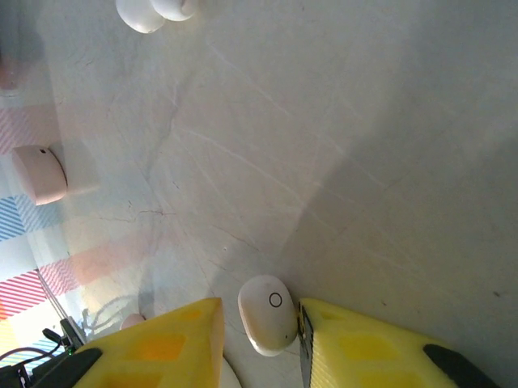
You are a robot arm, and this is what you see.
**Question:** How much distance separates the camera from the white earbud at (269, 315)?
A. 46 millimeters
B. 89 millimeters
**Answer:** B

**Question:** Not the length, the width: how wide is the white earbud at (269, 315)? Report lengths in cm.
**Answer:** 1.6 centimeters

